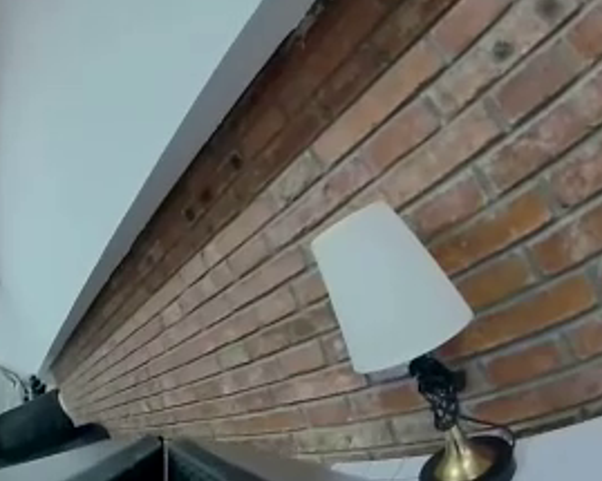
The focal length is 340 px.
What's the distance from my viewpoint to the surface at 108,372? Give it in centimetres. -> 128.2 centimetres
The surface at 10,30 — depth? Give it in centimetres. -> 103.1 centimetres
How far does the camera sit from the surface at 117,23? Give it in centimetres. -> 59.9 centimetres
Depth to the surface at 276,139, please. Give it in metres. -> 0.629 metres
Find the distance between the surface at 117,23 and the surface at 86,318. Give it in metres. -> 1.278 metres
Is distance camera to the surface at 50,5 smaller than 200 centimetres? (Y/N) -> Y
